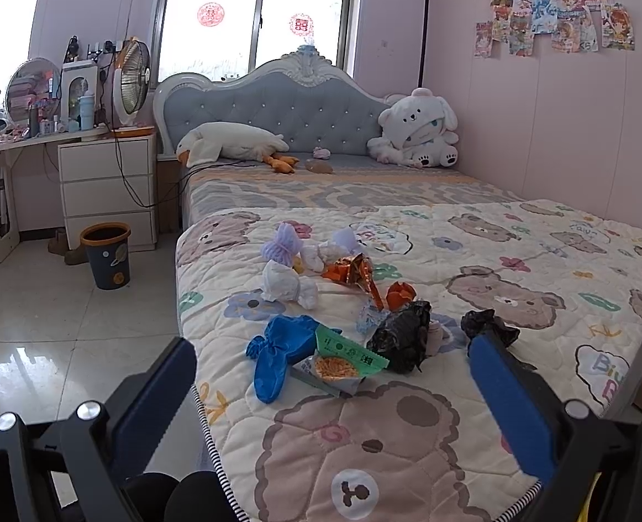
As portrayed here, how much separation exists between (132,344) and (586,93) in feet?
8.249

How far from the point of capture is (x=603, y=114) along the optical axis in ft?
3.934

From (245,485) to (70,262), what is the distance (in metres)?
1.979

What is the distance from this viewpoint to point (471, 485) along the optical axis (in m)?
0.228

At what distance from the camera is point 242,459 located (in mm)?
255

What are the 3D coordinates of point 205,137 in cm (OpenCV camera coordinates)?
(-66.9, -70.0, 178.0)

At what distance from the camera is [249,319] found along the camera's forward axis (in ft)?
1.379

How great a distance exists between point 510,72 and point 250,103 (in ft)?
5.707

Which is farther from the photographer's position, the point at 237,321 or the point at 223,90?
the point at 223,90

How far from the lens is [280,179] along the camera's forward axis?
1432 millimetres

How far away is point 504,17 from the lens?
158.7cm

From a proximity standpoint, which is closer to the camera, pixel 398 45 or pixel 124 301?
pixel 124 301

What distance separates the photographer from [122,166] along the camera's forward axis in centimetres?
161.8

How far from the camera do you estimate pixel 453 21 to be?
2.034 metres

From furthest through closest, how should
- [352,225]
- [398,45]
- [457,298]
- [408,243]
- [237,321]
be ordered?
1. [398,45]
2. [352,225]
3. [408,243]
4. [457,298]
5. [237,321]

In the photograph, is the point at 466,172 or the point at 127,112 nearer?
the point at 127,112

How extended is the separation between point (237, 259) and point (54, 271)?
1693 millimetres

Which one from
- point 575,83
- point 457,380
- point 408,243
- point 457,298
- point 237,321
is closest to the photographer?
point 457,380

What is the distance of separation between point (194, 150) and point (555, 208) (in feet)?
6.447

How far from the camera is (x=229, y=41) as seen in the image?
2.010m

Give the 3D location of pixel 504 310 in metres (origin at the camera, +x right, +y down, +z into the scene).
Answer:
(0.306, 0.086, 0.507)

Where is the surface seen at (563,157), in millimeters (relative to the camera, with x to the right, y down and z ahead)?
(1383, -572, 1509)

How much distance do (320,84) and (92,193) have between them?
165.9 centimetres
